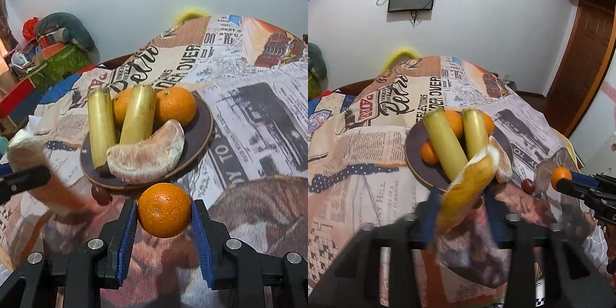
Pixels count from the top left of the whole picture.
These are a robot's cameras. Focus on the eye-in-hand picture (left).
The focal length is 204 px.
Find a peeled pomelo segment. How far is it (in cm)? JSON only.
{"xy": [148, 152], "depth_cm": 21.2}
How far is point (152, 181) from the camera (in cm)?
21.3
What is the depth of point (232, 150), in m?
0.22
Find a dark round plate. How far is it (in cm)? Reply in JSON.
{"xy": [201, 136], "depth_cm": 24.2}
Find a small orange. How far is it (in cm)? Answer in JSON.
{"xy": [164, 210], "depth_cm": 10.8}
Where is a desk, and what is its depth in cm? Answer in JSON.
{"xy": [283, 122], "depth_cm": 23.5}
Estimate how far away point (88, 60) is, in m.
1.68
